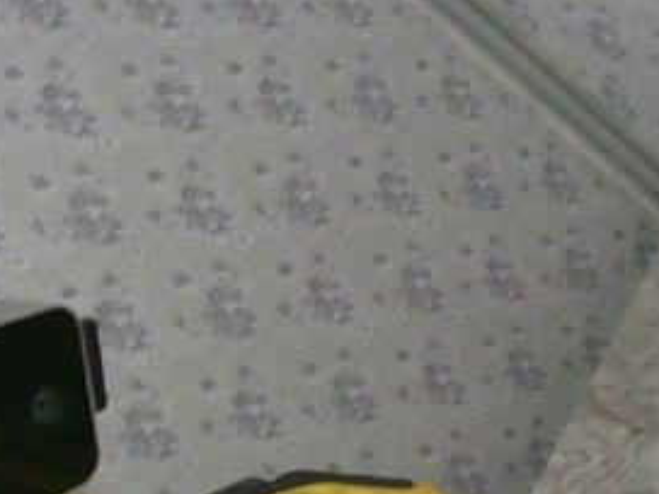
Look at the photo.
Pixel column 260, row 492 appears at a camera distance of 0.232 m.
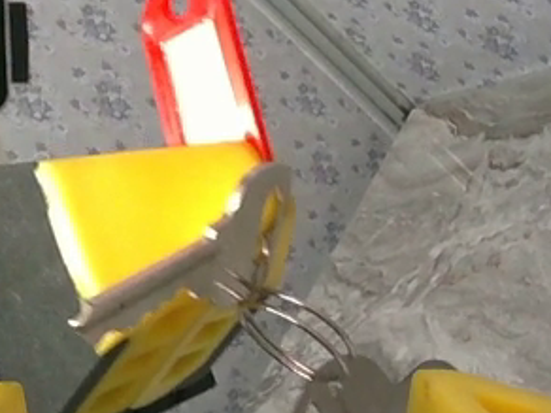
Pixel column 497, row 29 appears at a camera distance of 0.775 m.
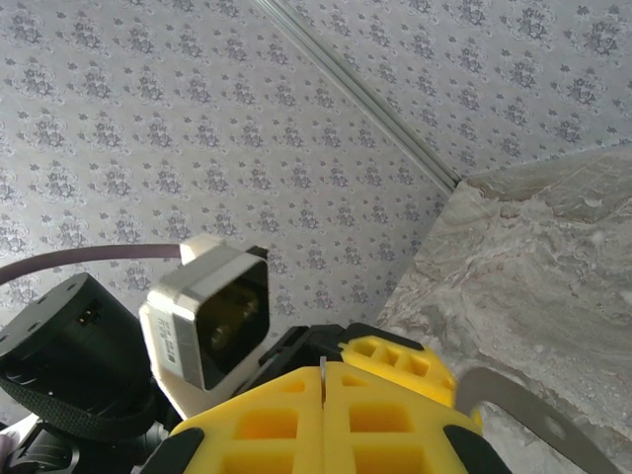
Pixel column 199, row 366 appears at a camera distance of 0.135 m.
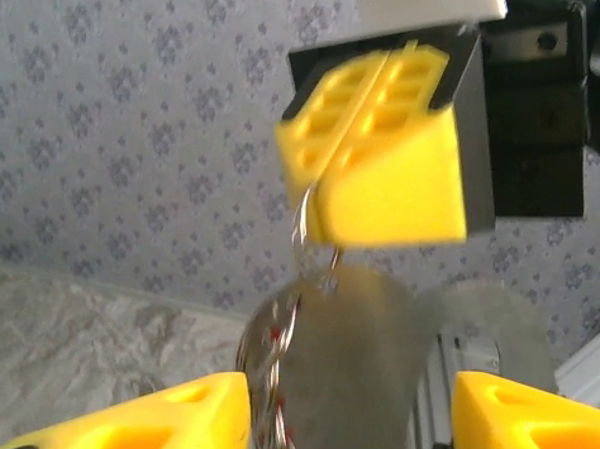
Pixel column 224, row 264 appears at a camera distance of 0.794 m.
